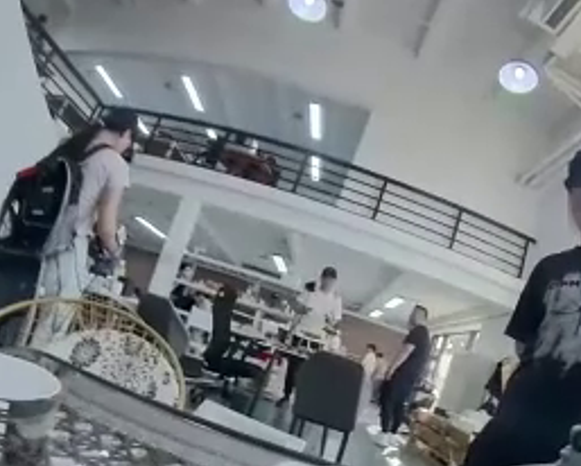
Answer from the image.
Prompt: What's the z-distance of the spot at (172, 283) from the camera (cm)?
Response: Depth: 466.3 centimetres.

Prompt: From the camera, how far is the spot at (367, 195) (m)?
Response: 4.871 metres, roughly.

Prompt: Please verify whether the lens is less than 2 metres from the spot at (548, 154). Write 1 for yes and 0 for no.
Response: 0

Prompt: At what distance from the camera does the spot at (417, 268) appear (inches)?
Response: I'd estimate 178.3 inches.

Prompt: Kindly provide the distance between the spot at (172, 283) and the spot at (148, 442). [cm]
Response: Around 458.0 centimetres, point to point.

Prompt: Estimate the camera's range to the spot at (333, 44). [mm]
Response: It's 5283 millimetres away.

